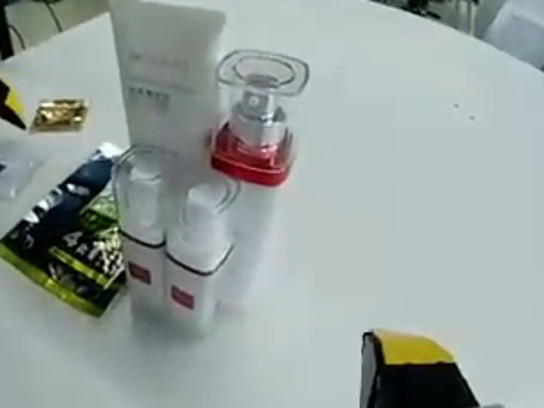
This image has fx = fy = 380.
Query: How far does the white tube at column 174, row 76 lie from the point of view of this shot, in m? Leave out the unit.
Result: 0.161
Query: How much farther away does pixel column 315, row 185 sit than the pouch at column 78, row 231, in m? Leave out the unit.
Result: 0.094
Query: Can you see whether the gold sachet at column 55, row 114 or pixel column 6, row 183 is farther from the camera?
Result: gold sachet at column 55, row 114
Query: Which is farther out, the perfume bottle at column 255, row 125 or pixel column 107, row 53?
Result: pixel column 107, row 53
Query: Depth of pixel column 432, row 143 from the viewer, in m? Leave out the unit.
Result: 0.459
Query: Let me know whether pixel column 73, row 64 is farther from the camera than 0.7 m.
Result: No.
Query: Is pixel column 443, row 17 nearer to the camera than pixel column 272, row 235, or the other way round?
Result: pixel column 272, row 235
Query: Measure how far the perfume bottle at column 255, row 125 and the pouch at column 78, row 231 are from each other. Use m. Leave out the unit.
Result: 0.186
